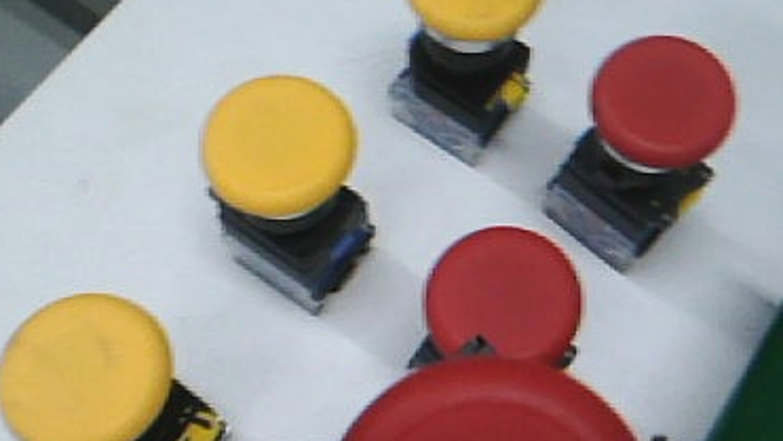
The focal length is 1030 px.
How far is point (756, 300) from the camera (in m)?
0.327
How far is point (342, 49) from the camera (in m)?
0.351
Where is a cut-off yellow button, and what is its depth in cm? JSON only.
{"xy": [279, 140], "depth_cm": 25.3}
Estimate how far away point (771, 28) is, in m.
0.364
